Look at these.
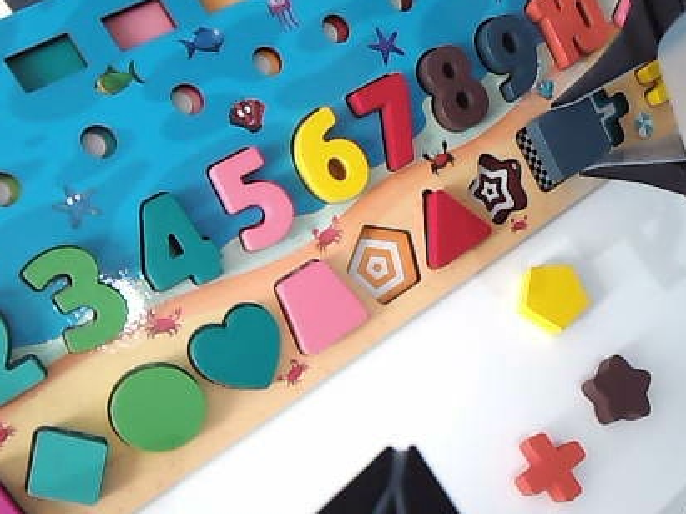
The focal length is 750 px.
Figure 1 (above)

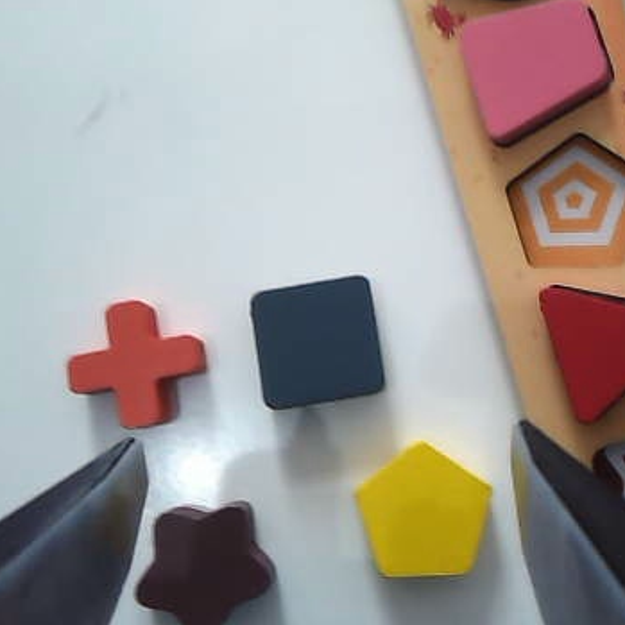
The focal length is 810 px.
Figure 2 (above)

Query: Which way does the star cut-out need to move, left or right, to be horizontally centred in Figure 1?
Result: left
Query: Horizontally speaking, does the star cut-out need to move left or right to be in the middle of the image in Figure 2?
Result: right
